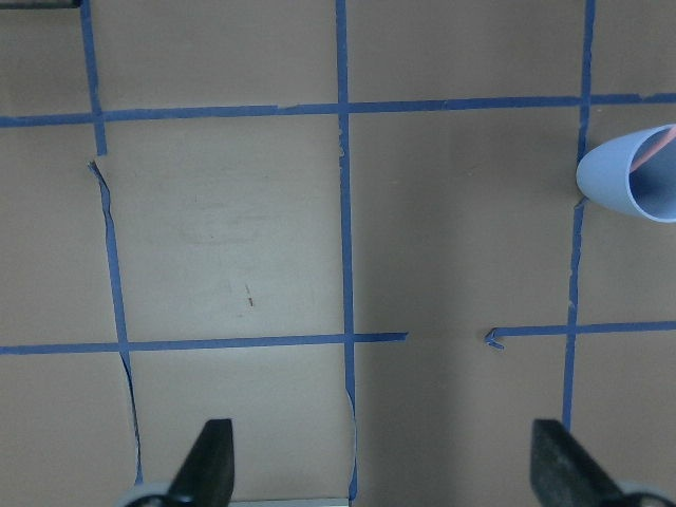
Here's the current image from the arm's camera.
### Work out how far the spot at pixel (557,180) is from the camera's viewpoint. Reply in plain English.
The estimated depth of the spot at pixel (557,180) from the camera is 19.5 inches.

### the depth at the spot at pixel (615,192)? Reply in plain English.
The depth of the spot at pixel (615,192) is 16.3 inches.

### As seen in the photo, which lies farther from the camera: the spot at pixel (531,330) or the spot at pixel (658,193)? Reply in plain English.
Between the spot at pixel (531,330) and the spot at pixel (658,193), the more distant from the lens is the spot at pixel (531,330).

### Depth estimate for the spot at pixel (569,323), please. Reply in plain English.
From the lens, the spot at pixel (569,323) is about 20.6 inches away.

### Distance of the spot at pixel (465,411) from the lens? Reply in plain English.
The spot at pixel (465,411) sits 21.2 inches from the camera.

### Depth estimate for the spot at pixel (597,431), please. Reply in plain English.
The depth of the spot at pixel (597,431) is 21.5 inches.

